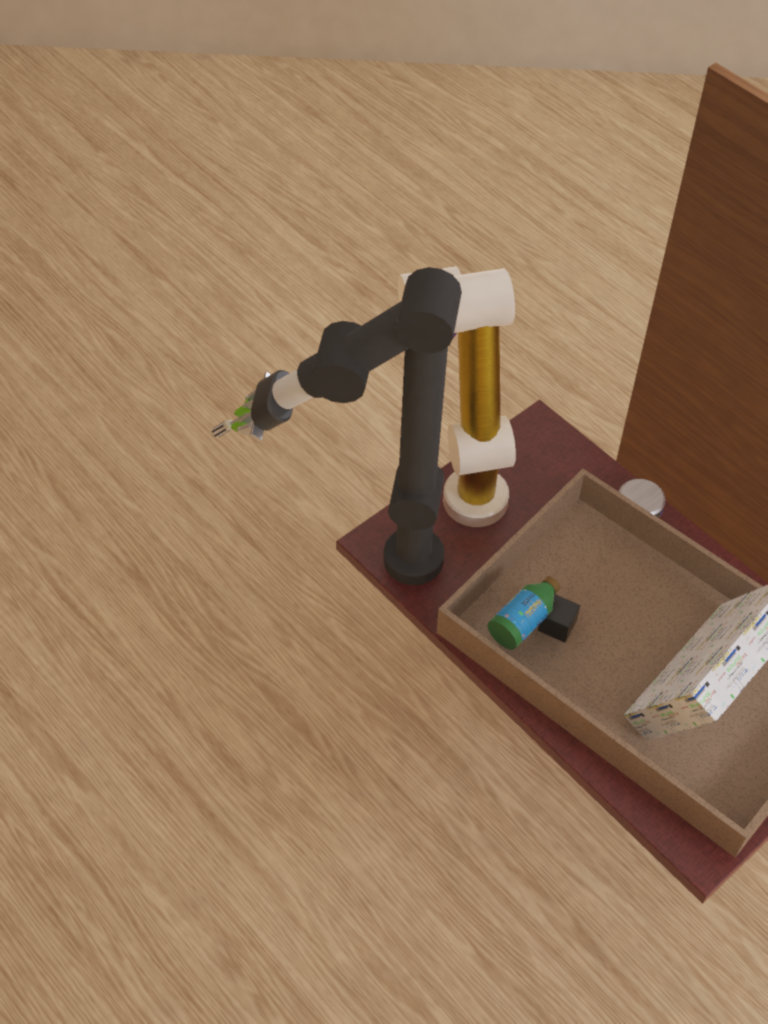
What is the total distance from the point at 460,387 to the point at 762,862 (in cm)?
125.8

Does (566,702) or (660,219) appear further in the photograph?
(660,219)

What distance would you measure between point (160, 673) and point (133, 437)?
704 millimetres

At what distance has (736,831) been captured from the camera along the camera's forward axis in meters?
1.994

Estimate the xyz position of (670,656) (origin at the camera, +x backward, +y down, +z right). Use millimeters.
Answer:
(-2254, 243, 483)

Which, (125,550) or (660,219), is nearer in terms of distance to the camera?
(125,550)

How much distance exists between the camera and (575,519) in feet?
7.946

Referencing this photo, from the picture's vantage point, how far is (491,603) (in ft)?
7.592

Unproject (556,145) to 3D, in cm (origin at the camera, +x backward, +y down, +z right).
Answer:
(-413.7, -113.3, 53.3)

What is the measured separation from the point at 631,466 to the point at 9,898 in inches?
64.49

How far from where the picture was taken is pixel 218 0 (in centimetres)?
424.7

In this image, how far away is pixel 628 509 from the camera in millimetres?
2365

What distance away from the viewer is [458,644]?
225.3 centimetres

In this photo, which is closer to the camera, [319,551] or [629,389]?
[319,551]

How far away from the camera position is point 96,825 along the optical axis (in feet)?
9.211

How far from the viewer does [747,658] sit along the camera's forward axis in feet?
6.660

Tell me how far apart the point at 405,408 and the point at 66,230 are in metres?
2.213
